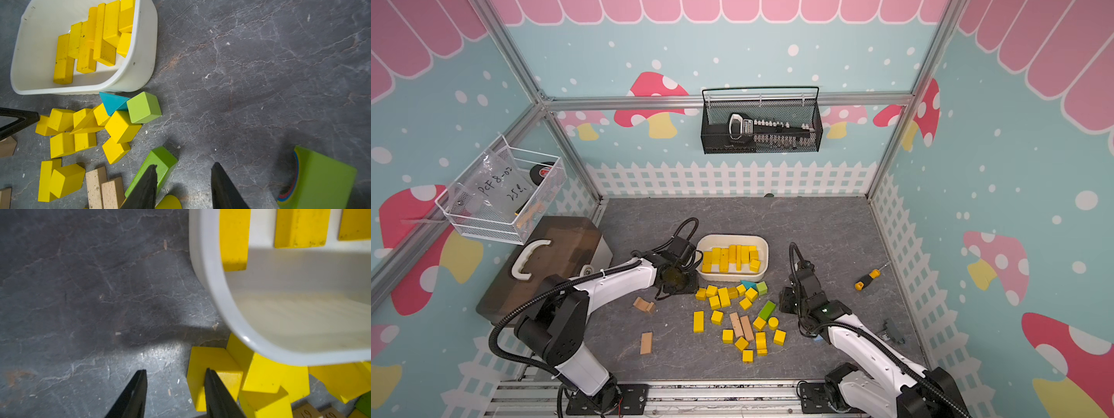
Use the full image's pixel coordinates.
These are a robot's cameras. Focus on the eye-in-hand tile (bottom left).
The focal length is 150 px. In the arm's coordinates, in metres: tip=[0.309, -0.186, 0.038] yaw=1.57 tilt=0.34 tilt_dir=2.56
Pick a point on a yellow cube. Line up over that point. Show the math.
Yellow cube: at (210, 364)
Where the gripper would land: (168, 355)
Offset right in the picture ~ 0.027 m
Offset up in the picture ~ 0.003 m
Picture right, in the arm's axes = (cos(yaw), sin(yaw)) = (cos(1.57), sin(1.57)) = (0.001, 1.000)
Picture up, in the arm's axes = (-sin(yaw), cos(yaw)) = (-1.000, 0.001)
Move = offset right * picture right + offset up * picture up = 0.027 * (0.001, 1.000) + 0.003 * (-1.000, 0.001) = (-0.003, 0.027) m
New position = tip + move = (0.309, -0.186) + (-0.003, 0.027) = (0.306, -0.159) m
Distance to move = sqrt((-0.003)**2 + 0.027**2) = 0.027 m
Already lined up (within 0.02 m)? 0.027 >= 0.02, so no
